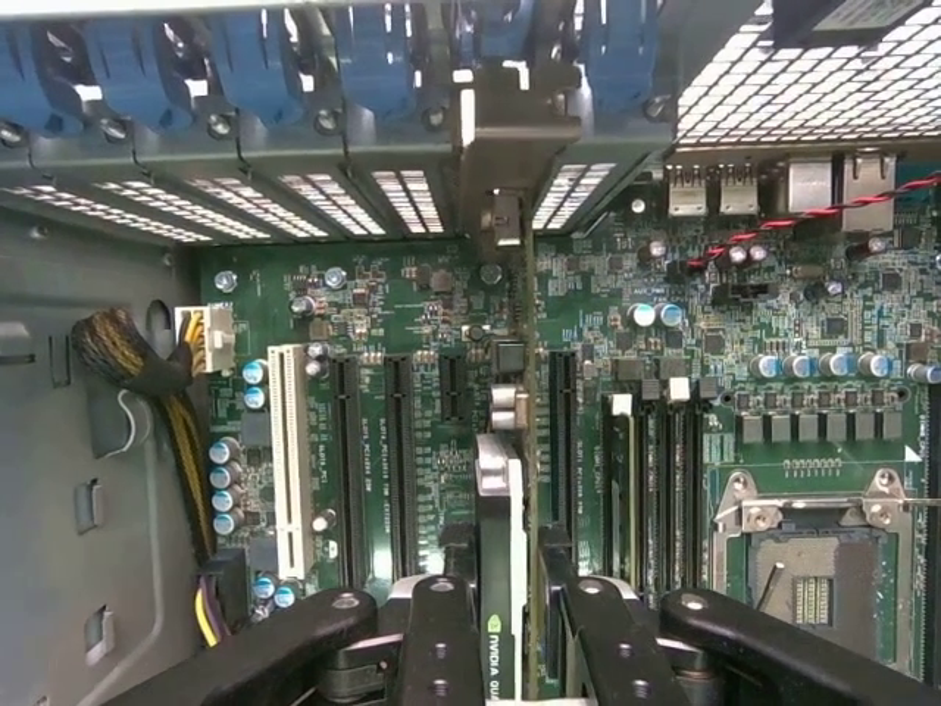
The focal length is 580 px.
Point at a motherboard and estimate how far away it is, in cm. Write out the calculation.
Location: (732, 411)
Edge pixels: (212, 399), (927, 438)
Size in pixels = sqrt((927 - 212)^2 + (438 - 399)^2) = 716 px
Actual size: about 27.2 cm
Distance from the camera = focal length * actual size / size in pixels = 580 * 27.2 / 716 = 22.0 cm
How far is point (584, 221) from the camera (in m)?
0.194
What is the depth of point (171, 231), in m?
0.179
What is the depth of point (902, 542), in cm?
21.8
